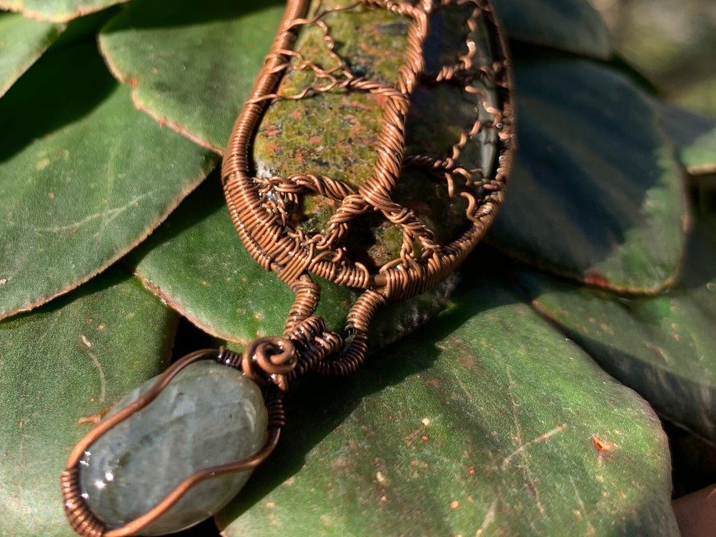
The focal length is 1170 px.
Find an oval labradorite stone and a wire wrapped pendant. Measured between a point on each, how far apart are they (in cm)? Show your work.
Oval labradorite stone: pixel (175, 447), depth ≈ 9.1 cm
Wire wrapped pendant: pixel (341, 76), depth ≈ 10.8 cm
Difference across the image ≈ 3.3 cm
Depth difference = 10.8 - 9.1 = 1.7 cm
Distance = sqrt(difference across the image^2 + depth difference^2) = sqrt(3.3^2 + 1.7^2) = 3.7 cm
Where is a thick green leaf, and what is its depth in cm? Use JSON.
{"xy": [35, 195], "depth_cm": 11.3}
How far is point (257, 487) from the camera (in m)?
0.096
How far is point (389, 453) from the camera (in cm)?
9.7
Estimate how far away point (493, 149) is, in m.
0.113
